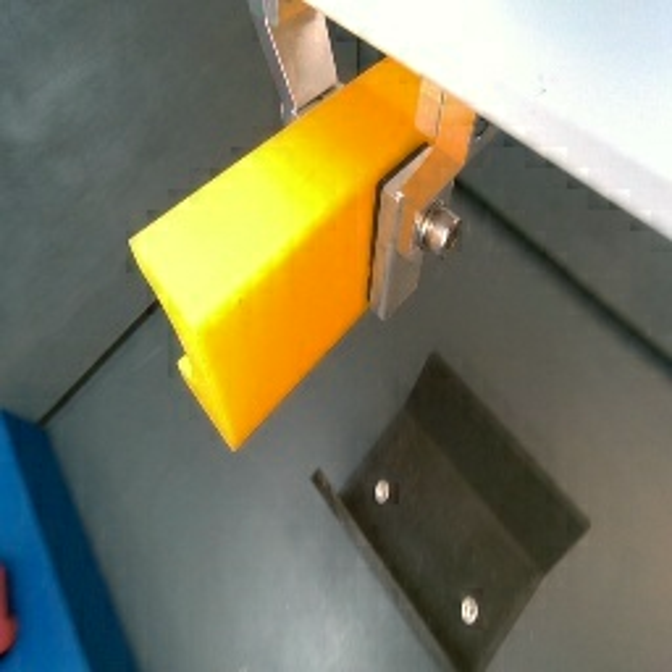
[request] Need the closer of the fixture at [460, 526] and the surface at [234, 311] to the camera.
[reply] surface at [234, 311]
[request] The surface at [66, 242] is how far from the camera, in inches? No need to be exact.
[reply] 13
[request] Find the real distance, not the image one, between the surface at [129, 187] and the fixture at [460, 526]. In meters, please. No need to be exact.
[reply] 0.33
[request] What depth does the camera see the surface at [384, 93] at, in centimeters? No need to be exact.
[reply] 14
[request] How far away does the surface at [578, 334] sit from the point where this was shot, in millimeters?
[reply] 310
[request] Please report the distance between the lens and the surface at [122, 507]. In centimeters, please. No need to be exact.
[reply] 32
